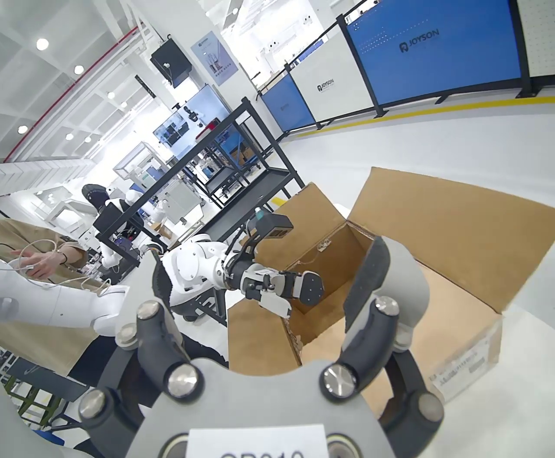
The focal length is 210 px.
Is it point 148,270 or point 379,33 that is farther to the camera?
point 379,33

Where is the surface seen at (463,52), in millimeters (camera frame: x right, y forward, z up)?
(1546, 1498, 1439)

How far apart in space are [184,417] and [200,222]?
1777 millimetres

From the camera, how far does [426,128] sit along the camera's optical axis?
1.837m

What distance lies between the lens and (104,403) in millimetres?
61

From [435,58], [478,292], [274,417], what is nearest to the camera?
[274,417]

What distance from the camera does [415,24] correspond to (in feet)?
5.234

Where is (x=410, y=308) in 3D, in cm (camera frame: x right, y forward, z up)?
(5.2, 7.7, -3.0)

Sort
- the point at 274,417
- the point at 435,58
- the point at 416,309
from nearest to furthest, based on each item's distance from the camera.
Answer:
the point at 274,417, the point at 416,309, the point at 435,58

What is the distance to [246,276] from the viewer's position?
339 mm

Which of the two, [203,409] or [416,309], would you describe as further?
[416,309]

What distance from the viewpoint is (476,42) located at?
54.20 inches

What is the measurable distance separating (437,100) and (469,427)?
2.790 meters

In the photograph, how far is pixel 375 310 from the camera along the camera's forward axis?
7.3 centimetres

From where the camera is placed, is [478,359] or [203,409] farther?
[478,359]

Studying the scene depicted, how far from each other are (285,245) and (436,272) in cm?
28.7

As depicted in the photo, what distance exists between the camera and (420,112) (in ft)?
6.903

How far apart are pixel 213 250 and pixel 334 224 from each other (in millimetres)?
269

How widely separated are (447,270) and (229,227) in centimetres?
75.9

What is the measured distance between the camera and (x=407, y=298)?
0.078 meters

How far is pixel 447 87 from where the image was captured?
1.809m

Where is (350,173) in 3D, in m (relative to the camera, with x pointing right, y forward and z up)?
(0.758, 2.057, 0.540)

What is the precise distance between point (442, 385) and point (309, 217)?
0.345 m
